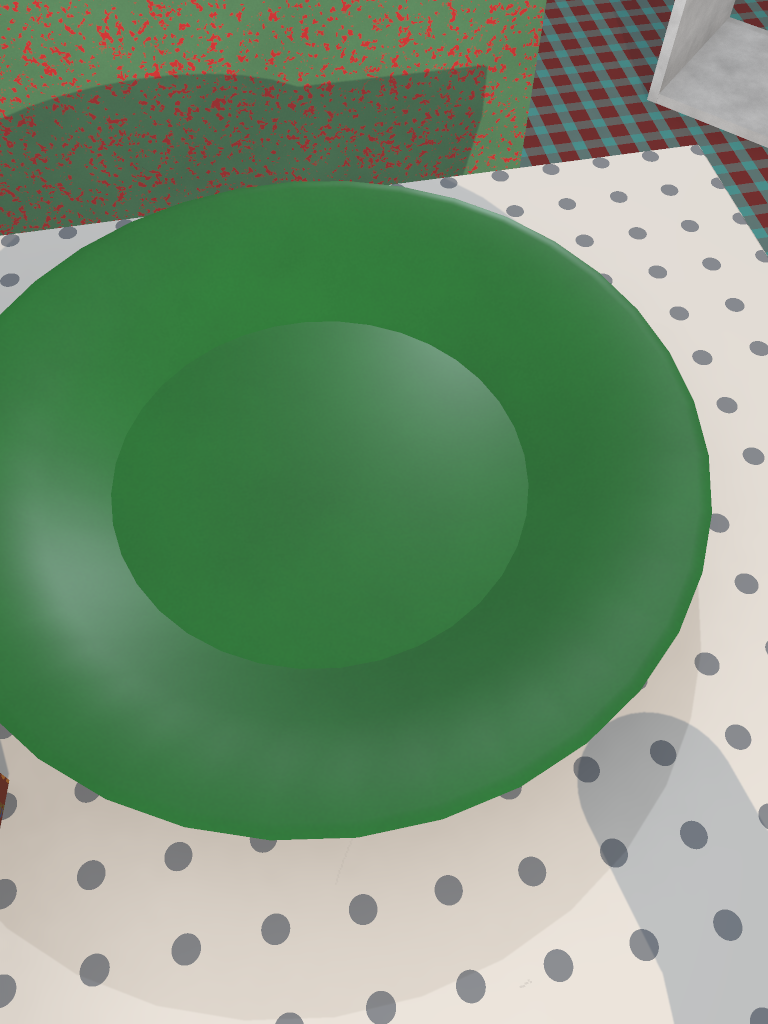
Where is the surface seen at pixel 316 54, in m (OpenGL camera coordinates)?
(-0.033, 0.224, -0.438)

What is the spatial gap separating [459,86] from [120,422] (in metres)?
0.328

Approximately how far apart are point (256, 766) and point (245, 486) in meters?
0.074

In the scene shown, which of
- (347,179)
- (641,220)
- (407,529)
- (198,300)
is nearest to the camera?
(407,529)

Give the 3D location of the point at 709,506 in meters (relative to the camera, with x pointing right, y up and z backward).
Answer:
(0.073, 0.001, -0.202)

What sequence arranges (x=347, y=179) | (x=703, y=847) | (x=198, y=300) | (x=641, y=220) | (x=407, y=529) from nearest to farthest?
(x=703, y=847) < (x=407, y=529) < (x=198, y=300) < (x=641, y=220) < (x=347, y=179)

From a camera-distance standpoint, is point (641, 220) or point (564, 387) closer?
point (564, 387)

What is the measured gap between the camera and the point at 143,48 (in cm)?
41.9

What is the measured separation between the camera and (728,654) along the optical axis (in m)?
0.205

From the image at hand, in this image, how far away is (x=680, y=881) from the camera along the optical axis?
0.179 metres

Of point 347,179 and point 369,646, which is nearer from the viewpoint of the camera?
point 369,646

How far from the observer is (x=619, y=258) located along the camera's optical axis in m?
0.273

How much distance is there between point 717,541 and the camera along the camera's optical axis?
0.221 metres

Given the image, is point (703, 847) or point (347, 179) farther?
point (347, 179)

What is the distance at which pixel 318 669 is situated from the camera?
19.8cm

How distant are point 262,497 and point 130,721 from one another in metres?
0.065

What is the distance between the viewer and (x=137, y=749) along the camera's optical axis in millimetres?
176

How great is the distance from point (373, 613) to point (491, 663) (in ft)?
0.098

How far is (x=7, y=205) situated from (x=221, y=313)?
0.955 feet

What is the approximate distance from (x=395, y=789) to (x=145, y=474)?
103 mm

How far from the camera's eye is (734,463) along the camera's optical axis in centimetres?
23.3

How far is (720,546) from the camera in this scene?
220 millimetres

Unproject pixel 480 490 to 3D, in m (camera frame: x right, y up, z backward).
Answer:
(0.024, 0.005, -0.223)
